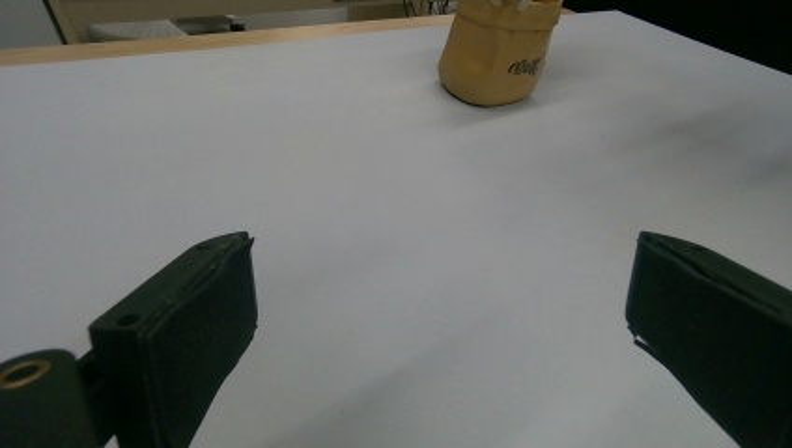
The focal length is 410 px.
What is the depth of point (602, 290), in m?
0.191
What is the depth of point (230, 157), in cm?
23.7
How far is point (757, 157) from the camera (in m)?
0.310
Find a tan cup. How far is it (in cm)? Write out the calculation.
Position in the image: (490, 68)
Opposite edges: (451, 31), (544, 61)
Span in pixels = sqrt((544 - 451)^2 + (61 - 31)^2) = 98 px
Actual span: about 7.5 cm
Depth = focal length * actual span / span in pixels = 410 * 7.5 / 98 = 31.4 cm
